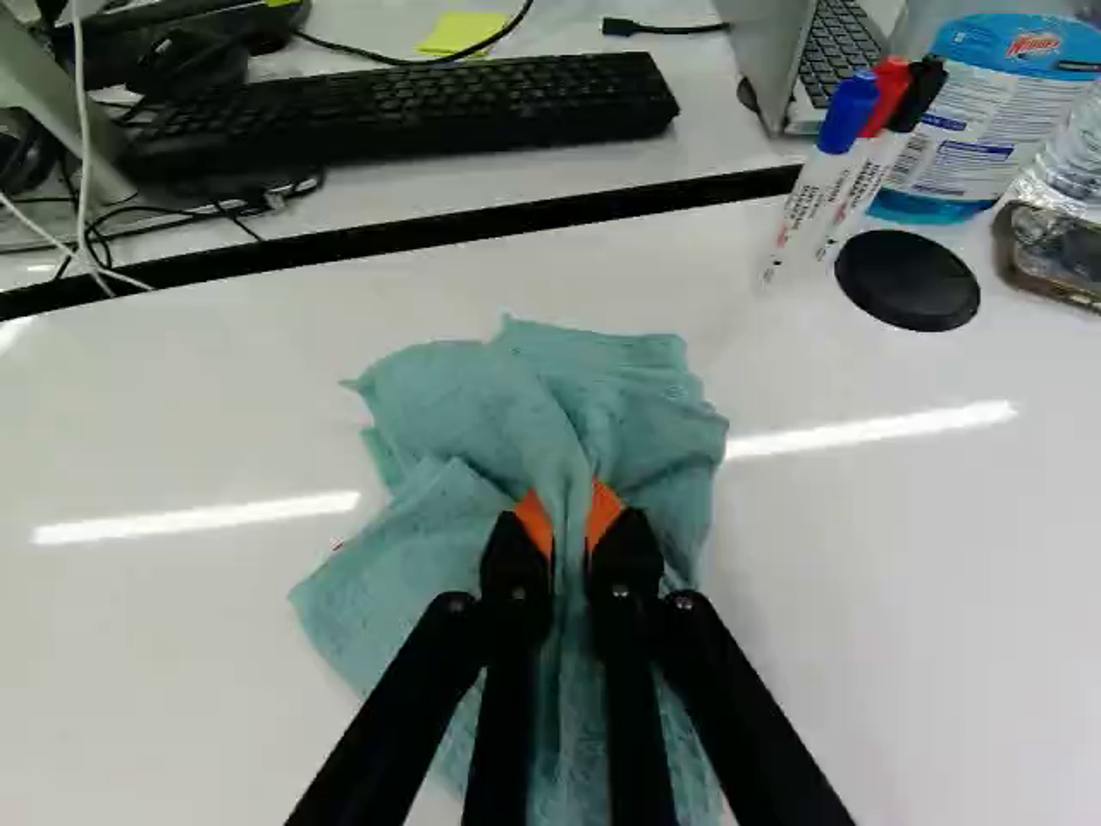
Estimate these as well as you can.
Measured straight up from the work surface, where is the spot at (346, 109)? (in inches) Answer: 1.3
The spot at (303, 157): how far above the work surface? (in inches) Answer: 0.7
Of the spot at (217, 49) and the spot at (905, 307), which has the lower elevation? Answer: spot at (905, 307)
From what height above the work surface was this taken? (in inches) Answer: 8.1
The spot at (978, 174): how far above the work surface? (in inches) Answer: 1.6
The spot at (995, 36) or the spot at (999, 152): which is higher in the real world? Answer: spot at (995, 36)
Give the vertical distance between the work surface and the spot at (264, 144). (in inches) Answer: 1.2
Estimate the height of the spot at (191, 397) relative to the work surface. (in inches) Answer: 0.0
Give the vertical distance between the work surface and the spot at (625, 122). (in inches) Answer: 0.7
